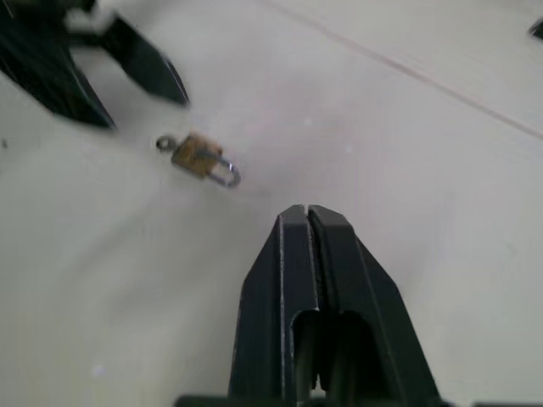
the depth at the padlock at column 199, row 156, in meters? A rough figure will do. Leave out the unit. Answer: 0.21
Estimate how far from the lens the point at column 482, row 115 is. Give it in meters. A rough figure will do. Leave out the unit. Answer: 0.26
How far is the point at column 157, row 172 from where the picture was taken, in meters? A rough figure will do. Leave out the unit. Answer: 0.20
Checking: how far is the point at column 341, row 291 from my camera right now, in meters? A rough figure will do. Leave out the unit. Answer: 0.06
